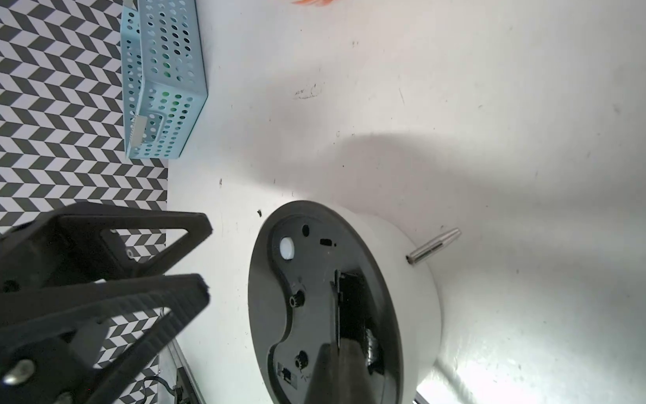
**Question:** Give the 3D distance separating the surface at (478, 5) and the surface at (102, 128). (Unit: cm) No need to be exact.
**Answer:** 62 cm

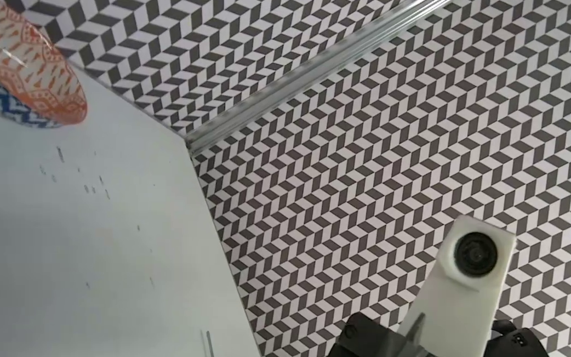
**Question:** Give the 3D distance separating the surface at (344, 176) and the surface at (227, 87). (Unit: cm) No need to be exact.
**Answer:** 30 cm

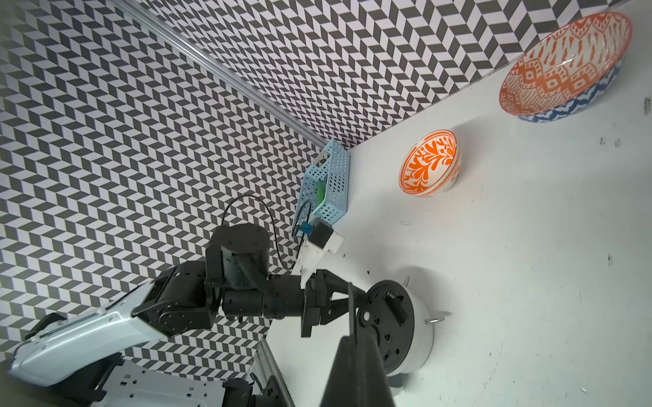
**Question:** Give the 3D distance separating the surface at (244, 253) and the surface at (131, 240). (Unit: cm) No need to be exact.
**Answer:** 55 cm

